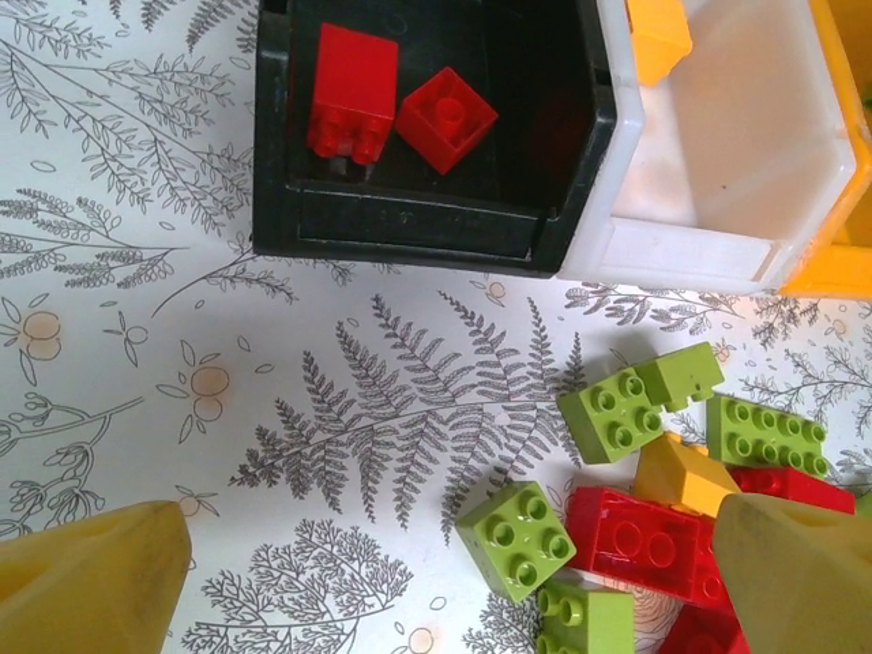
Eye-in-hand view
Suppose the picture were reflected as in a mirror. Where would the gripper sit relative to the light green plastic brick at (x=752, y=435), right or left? right
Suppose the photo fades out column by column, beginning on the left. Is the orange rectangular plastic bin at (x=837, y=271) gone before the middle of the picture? no
